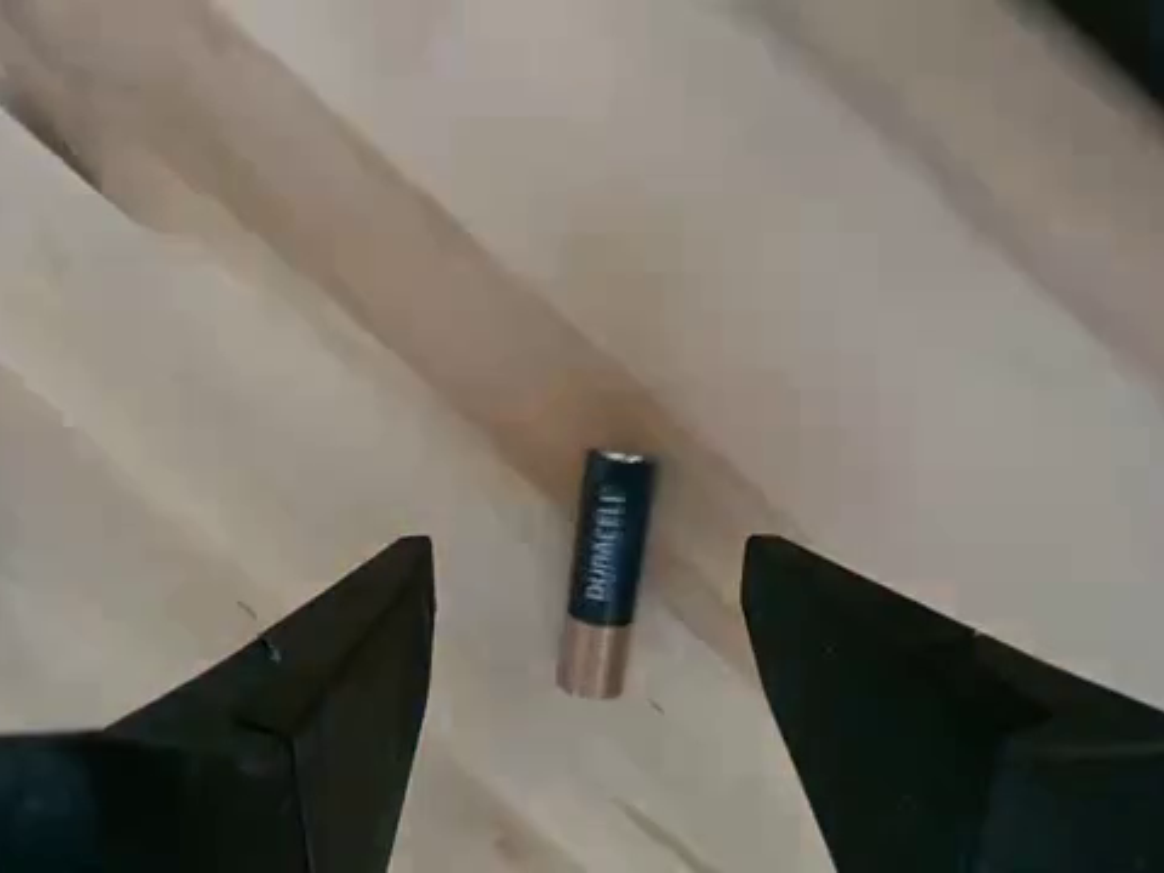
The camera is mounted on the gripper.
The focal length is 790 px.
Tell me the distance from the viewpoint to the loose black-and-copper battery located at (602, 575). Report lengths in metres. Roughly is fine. Approximately 0.16 metres
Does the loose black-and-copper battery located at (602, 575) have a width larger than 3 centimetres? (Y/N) N
